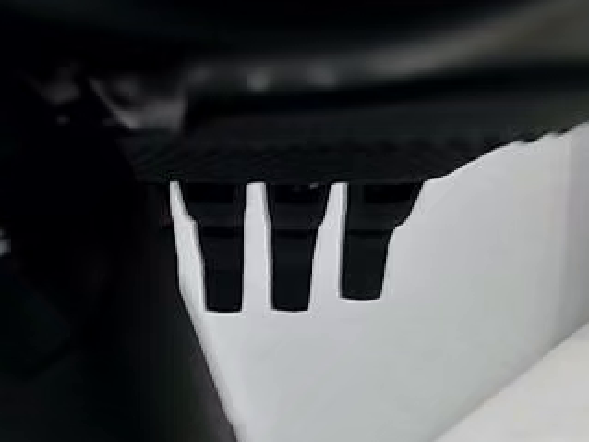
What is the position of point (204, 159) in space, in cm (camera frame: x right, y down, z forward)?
(-1.1, -0.7, 6.6)

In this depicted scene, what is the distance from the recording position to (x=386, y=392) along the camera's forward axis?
19.81 inches

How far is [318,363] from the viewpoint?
485 millimetres

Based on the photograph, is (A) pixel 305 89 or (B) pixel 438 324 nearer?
(A) pixel 305 89

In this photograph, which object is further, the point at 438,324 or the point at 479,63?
the point at 438,324

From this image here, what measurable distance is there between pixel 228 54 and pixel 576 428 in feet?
1.54

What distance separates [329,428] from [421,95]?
45.7 centimetres

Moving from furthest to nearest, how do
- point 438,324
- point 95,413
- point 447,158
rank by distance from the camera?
point 438,324, point 447,158, point 95,413

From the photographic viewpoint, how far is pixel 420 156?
0.243 ft

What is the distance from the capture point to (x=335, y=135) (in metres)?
0.06

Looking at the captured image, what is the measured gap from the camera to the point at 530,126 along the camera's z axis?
2.71 inches

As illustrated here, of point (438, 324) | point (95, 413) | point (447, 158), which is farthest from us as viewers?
point (438, 324)

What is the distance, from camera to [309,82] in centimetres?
5.5

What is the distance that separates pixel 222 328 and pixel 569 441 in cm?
28.1

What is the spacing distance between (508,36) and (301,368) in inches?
17.60

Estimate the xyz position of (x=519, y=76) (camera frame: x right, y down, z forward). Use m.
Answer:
(0.022, -0.014, 0.060)

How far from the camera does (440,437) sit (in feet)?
1.68

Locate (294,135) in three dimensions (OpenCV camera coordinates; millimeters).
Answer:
(0, -9, 62)

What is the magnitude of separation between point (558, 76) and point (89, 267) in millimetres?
50

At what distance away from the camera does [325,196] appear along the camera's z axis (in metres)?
0.14

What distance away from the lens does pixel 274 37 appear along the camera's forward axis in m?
0.05

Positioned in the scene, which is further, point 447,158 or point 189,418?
point 447,158
